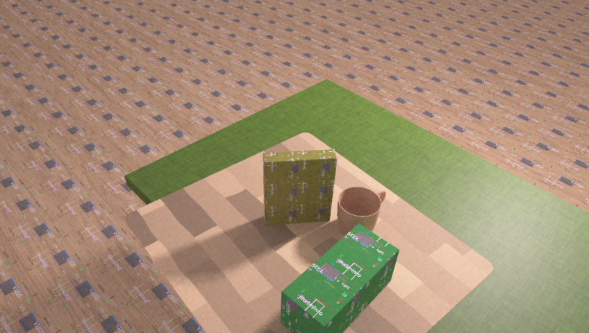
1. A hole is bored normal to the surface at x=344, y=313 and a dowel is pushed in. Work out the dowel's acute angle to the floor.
Approximately 0°.
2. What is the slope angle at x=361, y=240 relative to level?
Approximately 0°.
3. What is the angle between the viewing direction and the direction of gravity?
Approximately 50°.
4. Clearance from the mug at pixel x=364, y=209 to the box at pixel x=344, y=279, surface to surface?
Approximately 2.8 centimetres.
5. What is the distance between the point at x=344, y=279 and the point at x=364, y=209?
Approximately 21.6 centimetres.
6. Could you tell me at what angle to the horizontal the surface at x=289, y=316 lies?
Approximately 90°.
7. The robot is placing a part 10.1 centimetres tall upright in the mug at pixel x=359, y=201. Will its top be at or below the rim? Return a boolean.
False
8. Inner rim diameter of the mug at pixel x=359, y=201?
Approximately 7.2 centimetres.
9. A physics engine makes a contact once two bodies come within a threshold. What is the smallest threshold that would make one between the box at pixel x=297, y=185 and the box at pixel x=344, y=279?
Approximately 8.4 centimetres.
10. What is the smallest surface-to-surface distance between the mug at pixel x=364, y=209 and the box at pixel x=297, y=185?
Approximately 1.0 centimetres.
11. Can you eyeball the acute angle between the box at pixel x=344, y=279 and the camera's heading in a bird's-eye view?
Approximately 41°.
